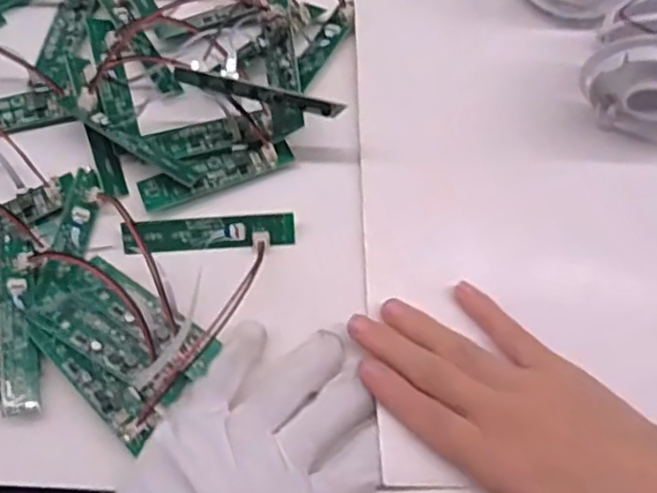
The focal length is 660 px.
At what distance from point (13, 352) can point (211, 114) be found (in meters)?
0.16

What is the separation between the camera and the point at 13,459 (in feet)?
1.00

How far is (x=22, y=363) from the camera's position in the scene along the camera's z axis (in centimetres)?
29.9

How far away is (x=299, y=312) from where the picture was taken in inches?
12.93

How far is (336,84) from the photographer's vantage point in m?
0.36

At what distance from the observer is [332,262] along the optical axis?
1.107 ft

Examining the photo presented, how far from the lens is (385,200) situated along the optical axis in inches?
13.88

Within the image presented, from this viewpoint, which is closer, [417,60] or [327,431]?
[327,431]

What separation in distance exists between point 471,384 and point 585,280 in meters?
0.13

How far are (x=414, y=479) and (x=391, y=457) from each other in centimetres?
1.4

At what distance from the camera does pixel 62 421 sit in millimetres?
308

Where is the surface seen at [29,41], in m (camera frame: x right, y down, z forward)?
(-0.178, -0.122, 0.366)

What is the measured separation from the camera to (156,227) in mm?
331

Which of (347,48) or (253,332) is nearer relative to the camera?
(253,332)

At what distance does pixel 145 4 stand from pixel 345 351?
0.23 m

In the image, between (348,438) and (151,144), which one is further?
(151,144)

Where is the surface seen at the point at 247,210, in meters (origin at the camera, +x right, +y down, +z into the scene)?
(-0.042, -0.019, 0.334)

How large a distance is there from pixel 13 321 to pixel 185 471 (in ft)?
0.36

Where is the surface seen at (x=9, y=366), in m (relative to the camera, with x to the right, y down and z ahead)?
(-0.149, 0.056, 0.298)

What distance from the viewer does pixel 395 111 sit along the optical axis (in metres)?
0.36

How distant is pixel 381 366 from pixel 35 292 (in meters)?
0.17
